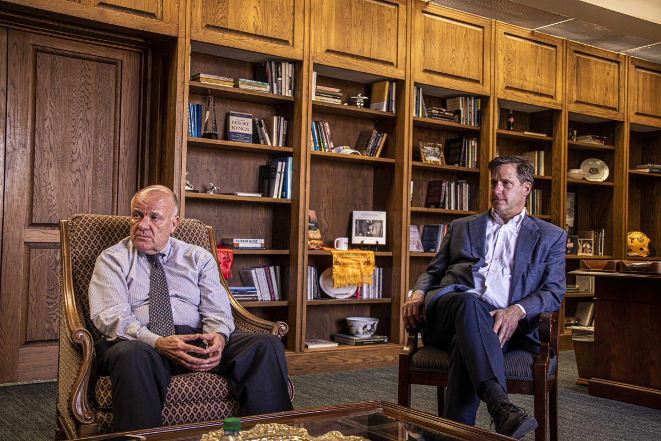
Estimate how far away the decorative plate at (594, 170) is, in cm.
605.5
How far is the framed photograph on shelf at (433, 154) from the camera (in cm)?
503.9
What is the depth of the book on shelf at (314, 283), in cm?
450.4
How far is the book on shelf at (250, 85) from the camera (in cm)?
422.7
